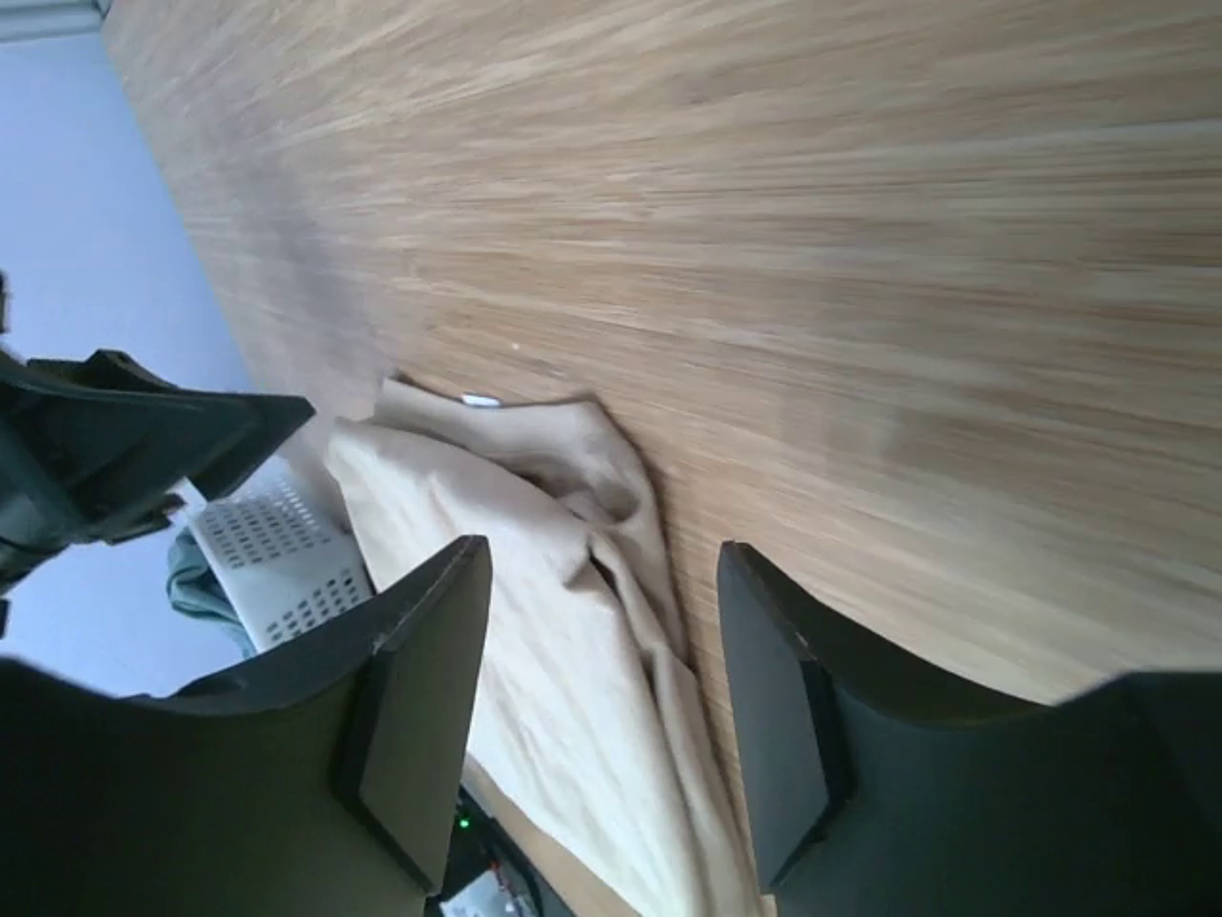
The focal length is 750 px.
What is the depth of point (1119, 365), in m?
0.108
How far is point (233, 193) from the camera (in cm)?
46.5
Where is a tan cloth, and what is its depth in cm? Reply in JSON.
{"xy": [587, 725], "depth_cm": 27.2}
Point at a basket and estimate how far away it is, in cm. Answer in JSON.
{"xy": [291, 572], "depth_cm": 58.1}
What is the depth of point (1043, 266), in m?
0.110
